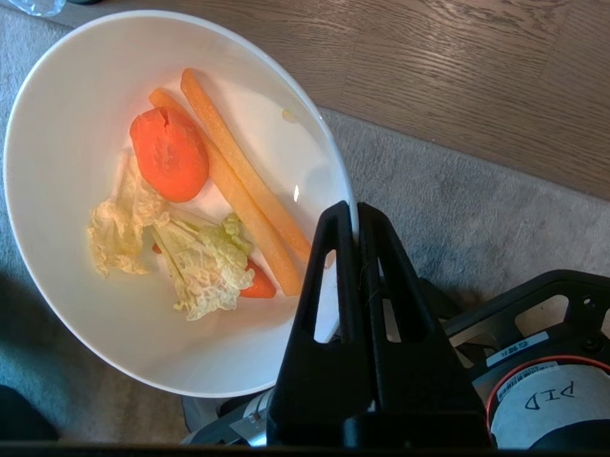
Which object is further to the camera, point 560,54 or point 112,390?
point 112,390

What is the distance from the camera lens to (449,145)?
713 mm

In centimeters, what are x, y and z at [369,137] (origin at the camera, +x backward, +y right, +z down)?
(-74.1, 11.8, -16.5)

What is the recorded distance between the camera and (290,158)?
14.7 centimetres

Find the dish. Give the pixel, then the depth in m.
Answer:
(70, 126), 0.142 m

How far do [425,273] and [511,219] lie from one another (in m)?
0.184

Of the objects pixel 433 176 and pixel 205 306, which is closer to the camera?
pixel 205 306

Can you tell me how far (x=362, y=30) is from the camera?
695mm

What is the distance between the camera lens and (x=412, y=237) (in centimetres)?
77.2

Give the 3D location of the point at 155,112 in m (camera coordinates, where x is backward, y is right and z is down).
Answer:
(-0.151, -0.054, -0.042)

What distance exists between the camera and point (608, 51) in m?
0.621

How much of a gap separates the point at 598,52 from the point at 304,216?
2.356ft

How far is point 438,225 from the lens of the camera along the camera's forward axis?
0.754 meters

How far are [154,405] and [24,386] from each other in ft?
1.258

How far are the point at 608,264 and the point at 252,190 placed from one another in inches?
31.11

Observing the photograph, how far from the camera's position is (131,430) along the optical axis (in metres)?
1.069

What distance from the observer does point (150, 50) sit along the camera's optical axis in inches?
5.15

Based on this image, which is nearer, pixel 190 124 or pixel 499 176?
pixel 190 124
